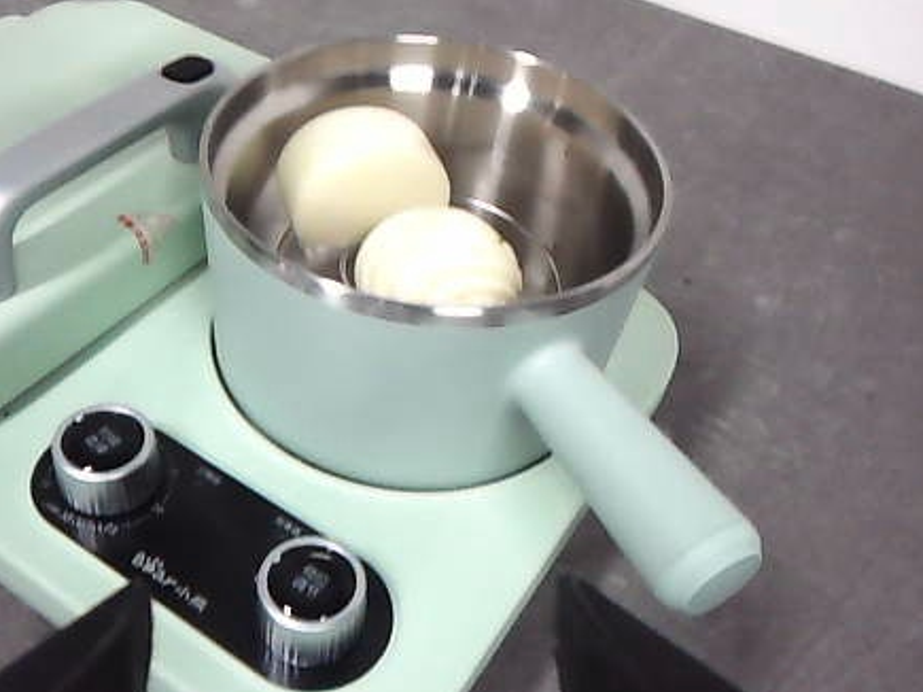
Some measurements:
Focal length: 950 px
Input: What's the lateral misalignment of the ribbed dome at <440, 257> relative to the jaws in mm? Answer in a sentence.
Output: The horizontal offset in the image from the tool tip to the ribbed dome at <440, 257> is 28 mm right.
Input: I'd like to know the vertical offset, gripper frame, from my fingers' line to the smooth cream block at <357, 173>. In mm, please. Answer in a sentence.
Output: In the end effector frame, the vertical misalignment between the approach axis and the smooth cream block at <357, 173> is 17 mm up.
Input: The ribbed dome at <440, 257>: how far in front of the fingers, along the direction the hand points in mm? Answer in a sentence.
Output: To be level with the ribbed dome at <440, 257>, the gripper must still advance 200 mm.
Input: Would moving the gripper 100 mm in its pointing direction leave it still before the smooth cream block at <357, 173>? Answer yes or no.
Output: yes
